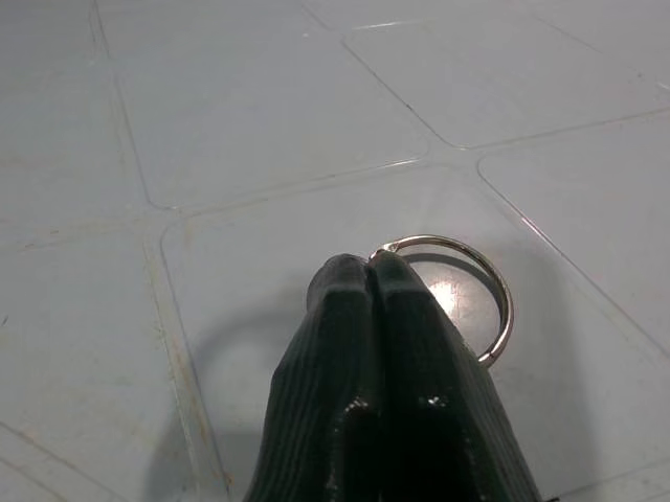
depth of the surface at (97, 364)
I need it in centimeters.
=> It's about 10.6 centimeters away.
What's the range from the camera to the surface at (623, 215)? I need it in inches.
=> The depth is 5.3 inches.
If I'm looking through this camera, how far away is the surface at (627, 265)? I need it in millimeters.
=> I'd say 121 millimeters.
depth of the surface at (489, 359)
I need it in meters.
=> Its depth is about 0.107 meters.
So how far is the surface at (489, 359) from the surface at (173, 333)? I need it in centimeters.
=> My estimate is 8.2 centimeters.
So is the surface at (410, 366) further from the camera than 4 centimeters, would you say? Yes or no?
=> yes
